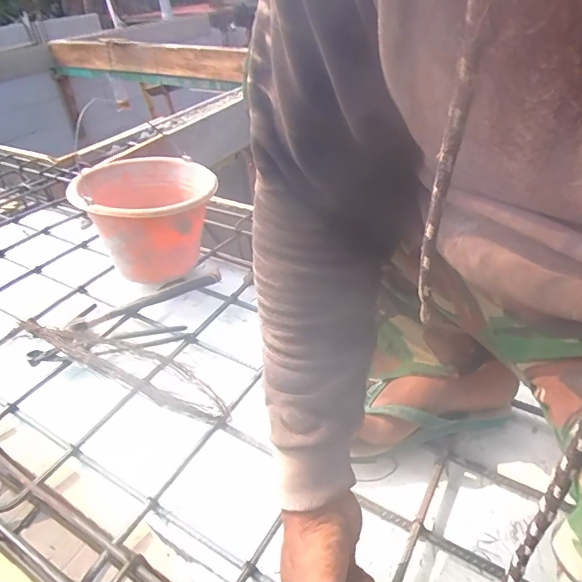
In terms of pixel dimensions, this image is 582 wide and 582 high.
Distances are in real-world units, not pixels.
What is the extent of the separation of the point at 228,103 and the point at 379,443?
5.309 feet

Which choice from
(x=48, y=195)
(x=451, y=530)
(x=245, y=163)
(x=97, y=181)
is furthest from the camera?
(x=245, y=163)

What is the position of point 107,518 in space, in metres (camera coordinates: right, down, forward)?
(-0.221, 0.275, 0.540)

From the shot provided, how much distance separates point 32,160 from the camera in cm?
129.1

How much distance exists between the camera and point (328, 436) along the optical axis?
356mm

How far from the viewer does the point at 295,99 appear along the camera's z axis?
0.906 feet

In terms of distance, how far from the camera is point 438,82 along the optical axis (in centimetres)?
19.1

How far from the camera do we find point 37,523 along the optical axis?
0.612m

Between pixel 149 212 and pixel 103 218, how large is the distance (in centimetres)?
7.4

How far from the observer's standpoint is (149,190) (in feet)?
2.899

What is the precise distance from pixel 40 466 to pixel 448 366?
516 millimetres

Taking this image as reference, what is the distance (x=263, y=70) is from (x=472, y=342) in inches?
15.29

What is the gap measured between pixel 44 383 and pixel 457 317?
593 mm

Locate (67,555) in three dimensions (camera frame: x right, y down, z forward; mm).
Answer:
(-292, 346, 584)

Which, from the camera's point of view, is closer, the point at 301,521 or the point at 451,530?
the point at 301,521

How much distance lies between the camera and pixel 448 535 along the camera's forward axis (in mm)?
493

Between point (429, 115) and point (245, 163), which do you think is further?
point (245, 163)

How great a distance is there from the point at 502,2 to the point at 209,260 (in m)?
0.839

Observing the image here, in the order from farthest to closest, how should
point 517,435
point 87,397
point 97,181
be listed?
point 97,181
point 87,397
point 517,435

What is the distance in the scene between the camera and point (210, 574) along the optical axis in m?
0.471

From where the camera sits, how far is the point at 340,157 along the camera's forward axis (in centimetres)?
29.7

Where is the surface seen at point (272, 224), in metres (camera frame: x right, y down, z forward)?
(-0.014, -0.050, 0.336)
